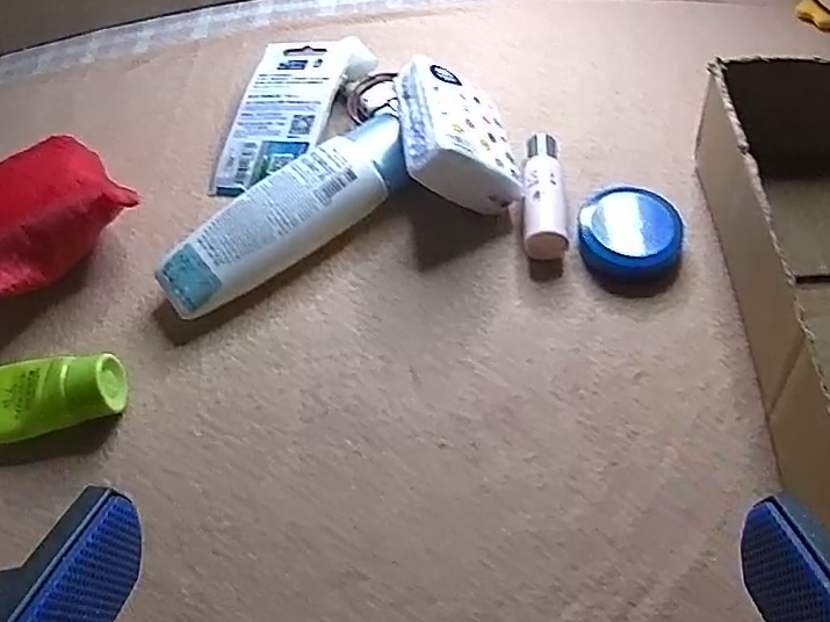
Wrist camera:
(1) Moving the slim pale-pink bottle at (546, 210) the greatest distance sideways to touch a side border, which border, left or right, would it touch?
Solution: left
(2) If you kept only the pixel columns with index above width / 2, would the slim pale-pink bottle at (546, 210) still be visible?
Solution: yes
(3) Which side, left or right, should the arm veer to deliberately nudge the round blue tin at (629, 236)?
Solution: right
